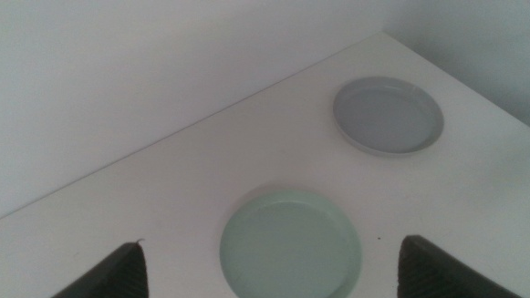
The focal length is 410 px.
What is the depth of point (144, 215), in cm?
61.4
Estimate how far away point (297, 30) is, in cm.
74.8
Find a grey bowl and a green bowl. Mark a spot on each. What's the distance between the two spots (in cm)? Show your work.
Grey bowl: at (389, 116), depth ≈ 73.4 cm
Green bowl: at (291, 253), depth ≈ 56.5 cm
Gap across the image ≈ 27.9 cm
Depth gap = 73.4 - 56.5 = 16.9 cm
Total distance = √(gap across the image² + depth gap²) = √(27.9² + 16.9²) = 32.6 cm
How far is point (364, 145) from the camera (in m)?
0.69
